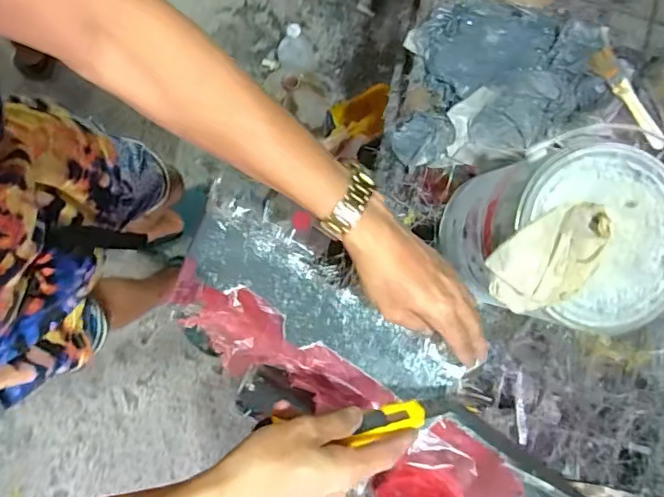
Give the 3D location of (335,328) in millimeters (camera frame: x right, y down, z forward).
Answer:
(4, 80, 535)

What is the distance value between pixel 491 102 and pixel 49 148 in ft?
1.647

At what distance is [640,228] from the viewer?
17.41 inches

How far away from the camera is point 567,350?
655 mm

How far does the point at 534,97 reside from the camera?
0.632 metres

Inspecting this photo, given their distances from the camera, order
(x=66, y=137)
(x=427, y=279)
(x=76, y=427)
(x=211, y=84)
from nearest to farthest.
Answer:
(x=211, y=84) < (x=427, y=279) < (x=66, y=137) < (x=76, y=427)

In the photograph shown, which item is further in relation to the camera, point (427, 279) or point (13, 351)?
point (13, 351)

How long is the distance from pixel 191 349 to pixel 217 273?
0.850 m

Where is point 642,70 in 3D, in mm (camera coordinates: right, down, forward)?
(382, -219, 634)

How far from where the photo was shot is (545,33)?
0.630 metres

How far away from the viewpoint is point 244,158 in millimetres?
372

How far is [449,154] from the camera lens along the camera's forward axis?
2.075ft

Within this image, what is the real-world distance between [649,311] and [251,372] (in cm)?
37.3

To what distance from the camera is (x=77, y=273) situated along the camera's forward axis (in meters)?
0.589

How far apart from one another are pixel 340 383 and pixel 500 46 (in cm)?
43.9

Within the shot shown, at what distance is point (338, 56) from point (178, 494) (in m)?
1.203

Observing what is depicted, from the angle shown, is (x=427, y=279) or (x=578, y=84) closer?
(x=427, y=279)

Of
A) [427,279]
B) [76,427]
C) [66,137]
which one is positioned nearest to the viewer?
[427,279]

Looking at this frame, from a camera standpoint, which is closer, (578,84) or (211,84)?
(211,84)

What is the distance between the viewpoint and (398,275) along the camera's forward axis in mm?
409

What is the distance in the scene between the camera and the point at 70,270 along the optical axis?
1.888 ft

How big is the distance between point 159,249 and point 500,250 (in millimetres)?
1030

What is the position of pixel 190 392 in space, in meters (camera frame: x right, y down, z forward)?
(-0.339, 0.347, 1.314)
